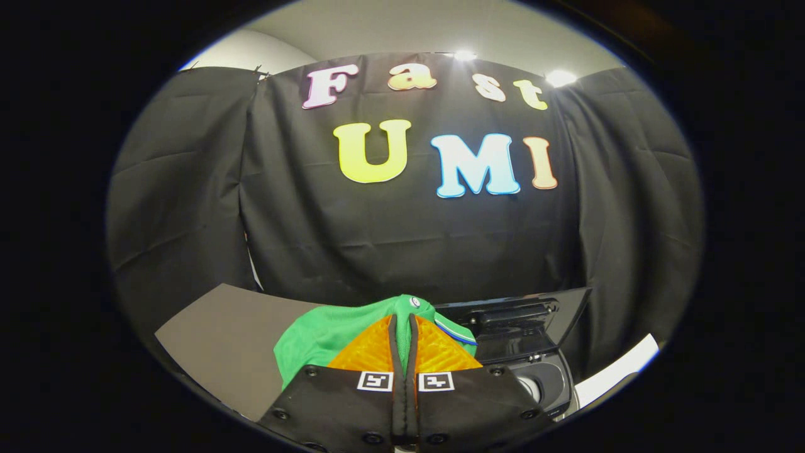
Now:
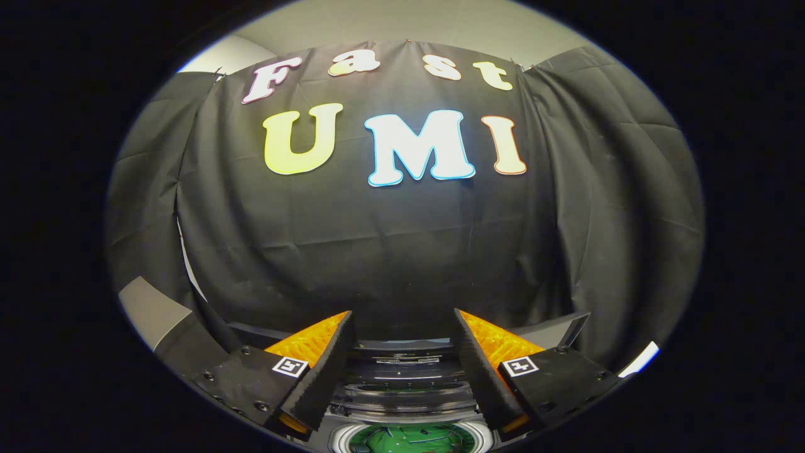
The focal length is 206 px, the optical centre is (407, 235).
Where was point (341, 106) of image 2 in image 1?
[409, 123]
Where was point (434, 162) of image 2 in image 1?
[489, 179]
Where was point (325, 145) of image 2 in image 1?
[398, 158]
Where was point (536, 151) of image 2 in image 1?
[565, 167]
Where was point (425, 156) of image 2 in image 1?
[482, 174]
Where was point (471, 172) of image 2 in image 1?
[517, 189]
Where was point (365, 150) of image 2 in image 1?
[433, 166]
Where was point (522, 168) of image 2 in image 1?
[554, 183]
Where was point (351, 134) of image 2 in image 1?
[420, 150]
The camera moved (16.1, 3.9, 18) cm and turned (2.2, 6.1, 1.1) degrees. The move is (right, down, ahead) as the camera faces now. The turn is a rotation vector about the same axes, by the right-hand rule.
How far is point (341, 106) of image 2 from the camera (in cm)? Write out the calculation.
Match in image 1: (409, 123)
Lens distortion: too large to triangulate
Estimated depth: about 61.2 cm
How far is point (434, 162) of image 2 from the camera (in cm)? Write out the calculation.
Match in image 1: (489, 179)
Lens distortion: too large to triangulate
Estimated depth: about 66.2 cm
